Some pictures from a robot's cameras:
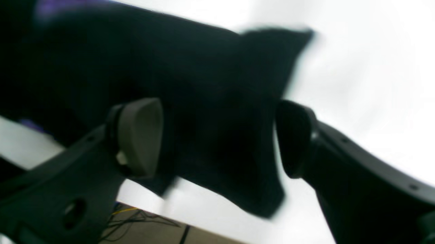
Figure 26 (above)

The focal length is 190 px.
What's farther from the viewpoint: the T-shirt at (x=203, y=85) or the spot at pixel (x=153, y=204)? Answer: the spot at pixel (x=153, y=204)
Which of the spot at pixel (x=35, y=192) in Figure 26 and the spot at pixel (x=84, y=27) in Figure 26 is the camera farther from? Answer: the spot at pixel (x=84, y=27) in Figure 26
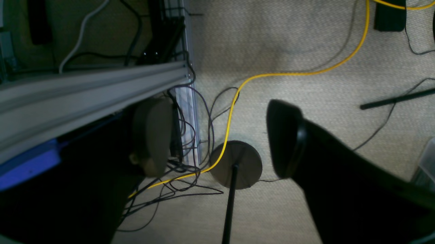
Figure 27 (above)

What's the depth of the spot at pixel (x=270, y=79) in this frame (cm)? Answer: ~56.8 cm
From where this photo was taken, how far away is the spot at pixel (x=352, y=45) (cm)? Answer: ~50.4 cm
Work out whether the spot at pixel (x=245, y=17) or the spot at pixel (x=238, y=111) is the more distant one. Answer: the spot at pixel (x=238, y=111)
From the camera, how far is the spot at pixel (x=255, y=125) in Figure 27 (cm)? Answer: ~62.5 cm
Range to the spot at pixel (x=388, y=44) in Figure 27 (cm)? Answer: ~49.2 cm
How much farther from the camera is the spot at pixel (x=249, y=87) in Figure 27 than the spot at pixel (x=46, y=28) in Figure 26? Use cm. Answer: 41.6 cm
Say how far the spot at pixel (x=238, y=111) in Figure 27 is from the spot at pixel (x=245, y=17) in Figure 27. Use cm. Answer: ~27.3 cm
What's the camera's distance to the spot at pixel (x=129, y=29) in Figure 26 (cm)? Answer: ~15.8 cm
